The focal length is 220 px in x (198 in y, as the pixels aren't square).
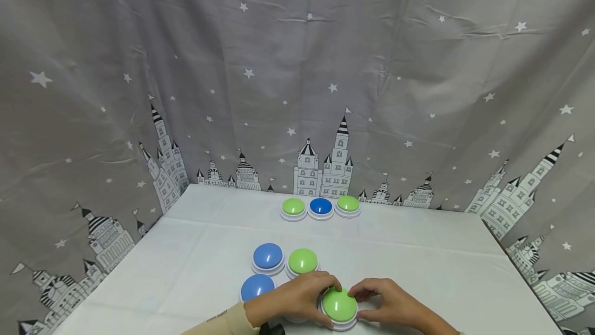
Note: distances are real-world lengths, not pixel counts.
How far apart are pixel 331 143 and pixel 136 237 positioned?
60.3 cm

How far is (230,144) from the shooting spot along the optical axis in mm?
685

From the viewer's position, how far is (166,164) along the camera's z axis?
0.708m

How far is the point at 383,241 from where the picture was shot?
63.4cm

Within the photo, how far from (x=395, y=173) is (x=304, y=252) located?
1.223 feet

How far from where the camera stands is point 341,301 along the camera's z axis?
477mm

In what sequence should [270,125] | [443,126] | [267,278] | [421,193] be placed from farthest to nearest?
1. [421,193]
2. [270,125]
3. [443,126]
4. [267,278]

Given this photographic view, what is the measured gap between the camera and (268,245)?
23.33 inches

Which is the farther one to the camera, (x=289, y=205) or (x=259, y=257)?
(x=289, y=205)

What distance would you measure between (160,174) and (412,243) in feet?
2.489

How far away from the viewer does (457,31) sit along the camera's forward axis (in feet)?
1.558

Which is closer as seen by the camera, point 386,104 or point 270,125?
point 386,104

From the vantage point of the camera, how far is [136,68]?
1.789ft

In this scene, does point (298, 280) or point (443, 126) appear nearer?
point (298, 280)

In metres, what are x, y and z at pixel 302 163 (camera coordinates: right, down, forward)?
(-0.016, -0.013, 0.720)

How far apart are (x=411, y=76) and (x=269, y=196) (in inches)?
22.76

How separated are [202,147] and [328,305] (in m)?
0.612

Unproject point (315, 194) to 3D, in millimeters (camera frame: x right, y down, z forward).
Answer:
(28, 103, 785)

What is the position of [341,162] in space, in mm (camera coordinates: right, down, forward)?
(108, -17, 709)

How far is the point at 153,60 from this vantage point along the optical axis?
575mm

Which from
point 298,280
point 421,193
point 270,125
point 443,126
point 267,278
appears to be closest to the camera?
point 298,280

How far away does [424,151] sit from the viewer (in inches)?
24.17

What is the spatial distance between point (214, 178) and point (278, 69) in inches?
18.51
